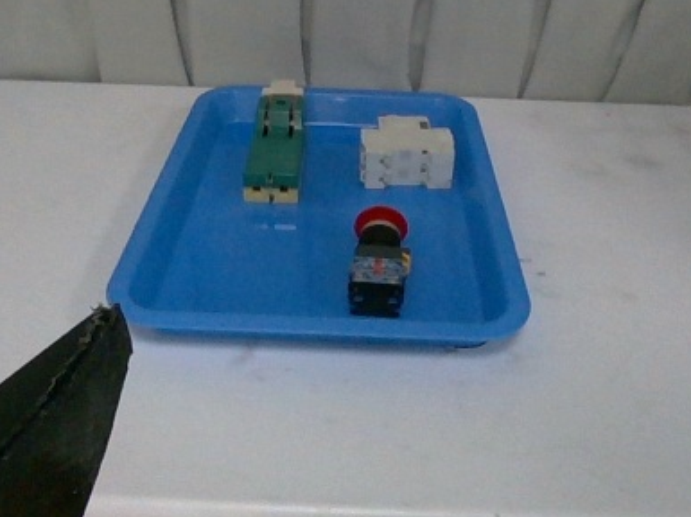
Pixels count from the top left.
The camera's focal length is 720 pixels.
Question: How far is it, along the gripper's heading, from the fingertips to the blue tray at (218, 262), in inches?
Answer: 13.2 in more.

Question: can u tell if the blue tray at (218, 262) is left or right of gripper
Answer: I'm going with left.

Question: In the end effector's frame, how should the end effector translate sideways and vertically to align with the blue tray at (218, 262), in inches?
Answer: Go 3.8 in to the left and 9.8 in down.

